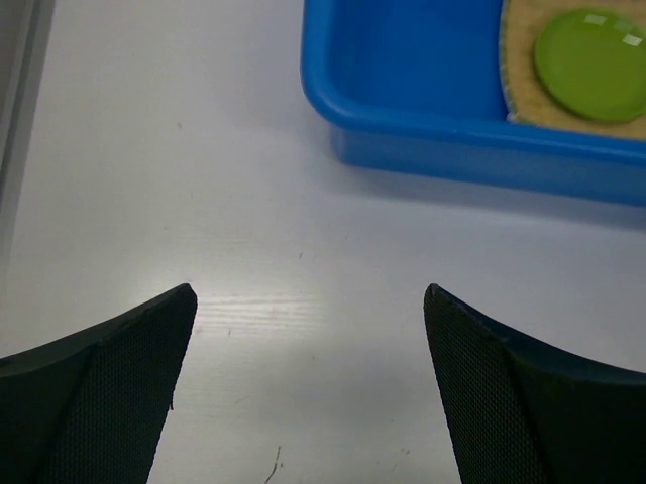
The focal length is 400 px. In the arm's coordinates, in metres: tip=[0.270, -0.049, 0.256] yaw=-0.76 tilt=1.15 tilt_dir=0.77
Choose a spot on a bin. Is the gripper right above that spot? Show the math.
Bin: pixel (424, 136)
Going straight down, the gripper lands at: (297, 328)
Error right in the image ≈ 0.087 m
Error up in the image ≈ 0.129 m
Image right, in the arm's axes = (cos(yaw), sin(yaw)) = (cos(-0.76), sin(-0.76)) = (0.725, -0.689)
Image up, in the arm's axes = (-sin(yaw), cos(yaw)) = (0.689, 0.725)
Move = error right × image right + error up × image up = 0.087 × (0.725, -0.689) + 0.129 × (0.689, 0.725) = (0.152, 0.034) m
Target = tip + move = (0.270, -0.049) + (0.152, 0.034) = (0.422, -0.015) m
Distance to move = √(0.152² + 0.034²) = 0.156 m
Lined up (within 0.02 m)? 0.156 ≥ 0.02, so no
